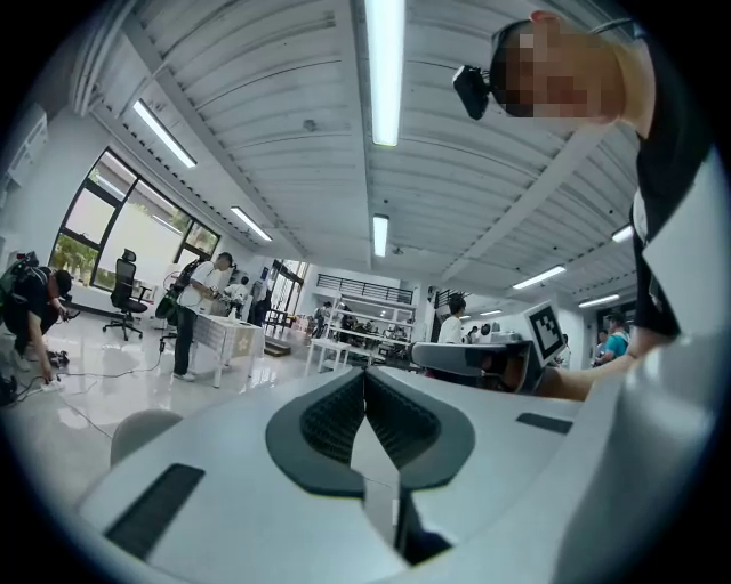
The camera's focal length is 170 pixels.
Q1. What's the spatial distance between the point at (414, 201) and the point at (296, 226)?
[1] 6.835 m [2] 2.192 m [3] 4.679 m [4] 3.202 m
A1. 2

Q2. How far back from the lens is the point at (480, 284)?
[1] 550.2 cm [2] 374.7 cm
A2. 2

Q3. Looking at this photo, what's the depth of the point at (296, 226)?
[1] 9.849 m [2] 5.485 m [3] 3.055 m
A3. 3

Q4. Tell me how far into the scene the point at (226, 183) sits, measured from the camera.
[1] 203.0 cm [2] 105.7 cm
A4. 1

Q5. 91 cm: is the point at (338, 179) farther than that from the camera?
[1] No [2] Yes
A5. 2

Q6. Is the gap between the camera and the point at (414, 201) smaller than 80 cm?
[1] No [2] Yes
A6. 1

